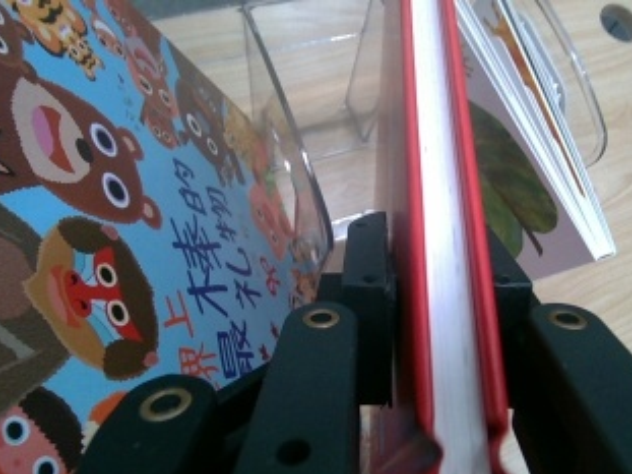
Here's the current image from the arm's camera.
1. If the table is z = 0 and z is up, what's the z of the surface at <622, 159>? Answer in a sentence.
It's 0.0 cm up.
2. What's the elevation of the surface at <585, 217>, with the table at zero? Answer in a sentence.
It's 13.3 cm up.
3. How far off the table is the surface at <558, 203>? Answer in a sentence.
Its height is 13.0 cm.
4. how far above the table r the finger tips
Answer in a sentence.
The tips are 22.5 cm up.
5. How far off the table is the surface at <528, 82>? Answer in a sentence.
It's 13.3 cm up.
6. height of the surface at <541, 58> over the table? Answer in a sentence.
It's 13.5 cm up.
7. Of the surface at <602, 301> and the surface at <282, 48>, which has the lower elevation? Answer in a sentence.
It's the surface at <602, 301>.
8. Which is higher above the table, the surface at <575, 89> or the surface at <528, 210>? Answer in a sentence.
It's the surface at <575, 89>.
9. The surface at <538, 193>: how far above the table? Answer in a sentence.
It's 12.0 cm up.
